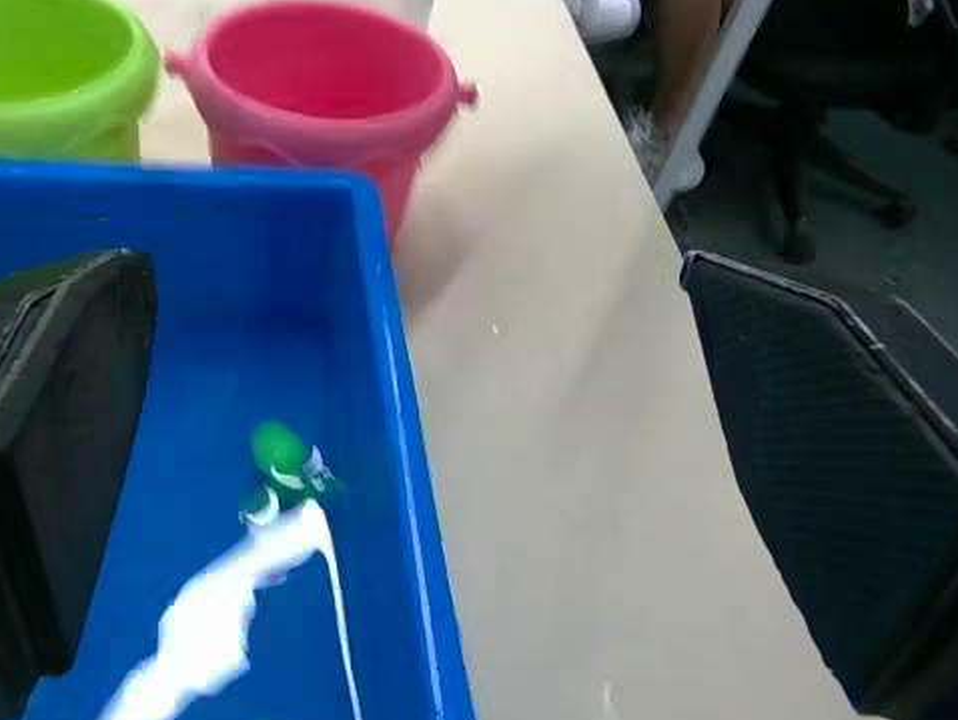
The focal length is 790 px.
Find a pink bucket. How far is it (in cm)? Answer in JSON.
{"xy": [297, 85], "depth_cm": 35.9}
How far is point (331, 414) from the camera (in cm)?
28.2
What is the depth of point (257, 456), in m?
0.26
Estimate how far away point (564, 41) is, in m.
0.59
